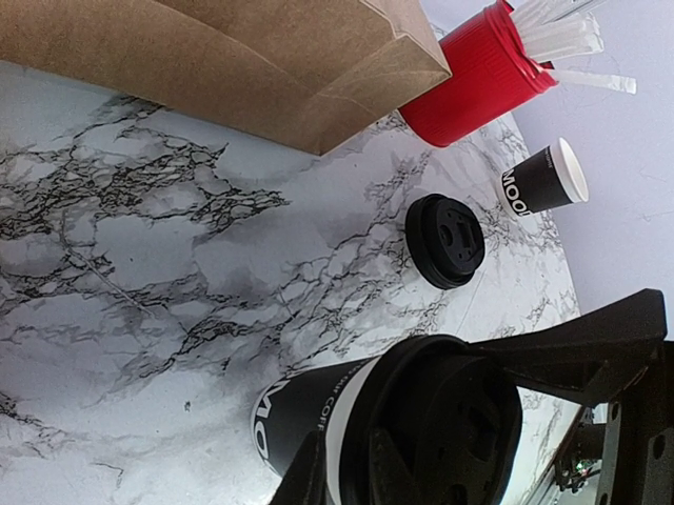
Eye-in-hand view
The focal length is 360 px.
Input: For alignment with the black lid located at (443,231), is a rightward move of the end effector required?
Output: Yes
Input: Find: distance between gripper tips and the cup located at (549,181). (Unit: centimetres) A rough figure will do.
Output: 40 cm in a straight line.
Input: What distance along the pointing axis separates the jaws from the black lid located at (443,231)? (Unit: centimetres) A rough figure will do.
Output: About 22 cm.
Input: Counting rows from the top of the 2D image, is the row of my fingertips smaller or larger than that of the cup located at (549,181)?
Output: The row number is larger for the fingertips.
